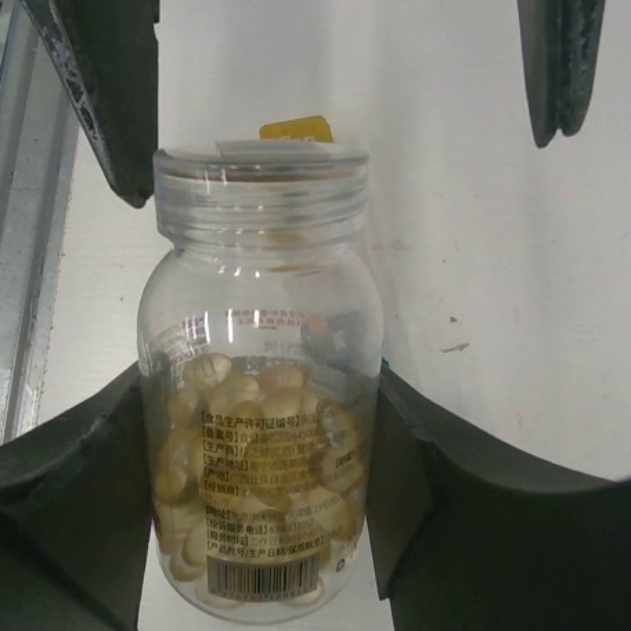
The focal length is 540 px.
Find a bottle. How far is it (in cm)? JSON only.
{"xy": [262, 320], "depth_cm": 9.0}
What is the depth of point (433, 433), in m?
0.09
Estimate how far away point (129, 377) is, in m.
0.12
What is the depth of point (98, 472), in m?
0.09
